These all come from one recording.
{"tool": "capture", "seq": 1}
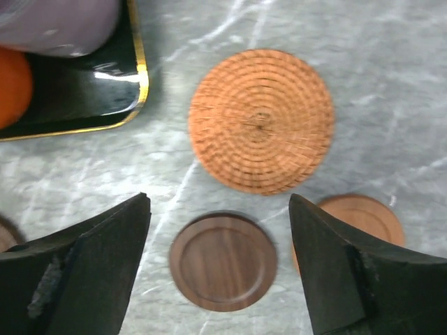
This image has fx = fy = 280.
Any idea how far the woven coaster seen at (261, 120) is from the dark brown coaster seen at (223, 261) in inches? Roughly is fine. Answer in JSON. {"result_in": 5}
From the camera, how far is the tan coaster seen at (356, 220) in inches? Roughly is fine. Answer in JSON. {"result_in": 9}
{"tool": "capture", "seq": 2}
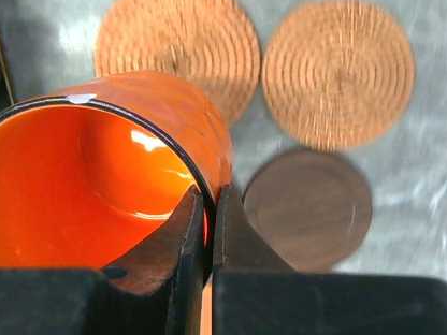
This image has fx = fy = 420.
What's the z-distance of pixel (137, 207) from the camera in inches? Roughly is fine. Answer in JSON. {"result_in": 8}
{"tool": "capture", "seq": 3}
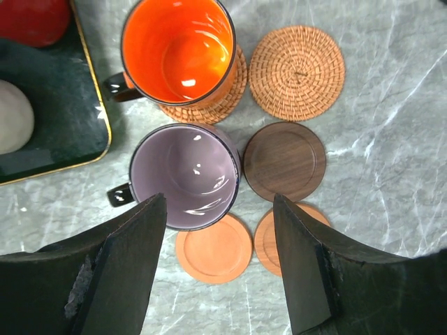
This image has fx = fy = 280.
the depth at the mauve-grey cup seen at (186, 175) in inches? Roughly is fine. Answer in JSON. {"result_in": 12}
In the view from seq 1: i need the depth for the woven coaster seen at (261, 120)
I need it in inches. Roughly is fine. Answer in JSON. {"result_in": 8}
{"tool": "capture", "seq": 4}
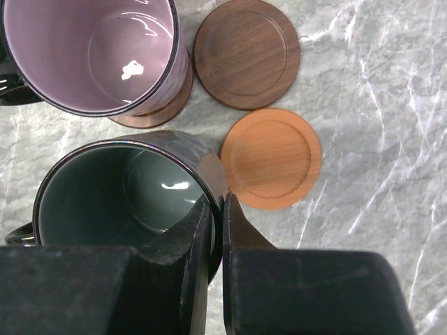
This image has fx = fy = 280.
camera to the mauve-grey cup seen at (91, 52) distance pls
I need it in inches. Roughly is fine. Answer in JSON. {"result_in": 8}
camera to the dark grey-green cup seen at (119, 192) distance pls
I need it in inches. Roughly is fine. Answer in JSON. {"result_in": 7}
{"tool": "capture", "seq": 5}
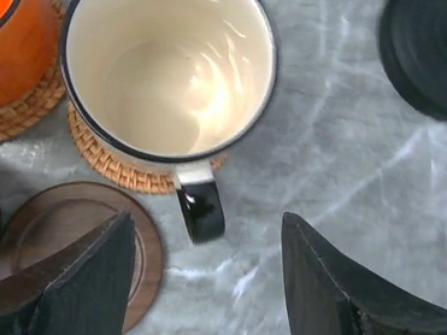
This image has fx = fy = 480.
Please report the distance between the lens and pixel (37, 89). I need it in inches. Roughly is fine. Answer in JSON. {"result_in": 10}
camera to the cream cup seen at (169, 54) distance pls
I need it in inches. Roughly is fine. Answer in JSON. {"result_in": 11}
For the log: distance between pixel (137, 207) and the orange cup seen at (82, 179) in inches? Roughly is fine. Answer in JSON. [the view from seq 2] {"result_in": 1}
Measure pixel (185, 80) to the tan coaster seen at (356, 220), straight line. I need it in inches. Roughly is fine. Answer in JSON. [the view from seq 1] {"result_in": 7}
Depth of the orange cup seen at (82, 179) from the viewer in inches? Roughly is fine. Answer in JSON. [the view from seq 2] {"result_in": 8}
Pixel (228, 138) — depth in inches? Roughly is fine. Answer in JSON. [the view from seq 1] {"result_in": 8}
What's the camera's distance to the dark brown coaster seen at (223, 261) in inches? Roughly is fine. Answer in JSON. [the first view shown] {"result_in": 9}
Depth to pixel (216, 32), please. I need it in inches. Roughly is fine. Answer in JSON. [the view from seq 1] {"result_in": 8}
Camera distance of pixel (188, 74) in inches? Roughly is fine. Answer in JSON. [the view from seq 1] {"result_in": 8}
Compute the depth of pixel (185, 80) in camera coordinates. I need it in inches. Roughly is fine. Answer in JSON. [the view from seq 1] {"result_in": 8}
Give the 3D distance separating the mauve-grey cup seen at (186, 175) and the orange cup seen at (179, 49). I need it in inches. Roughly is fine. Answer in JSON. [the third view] {"result_in": 5}
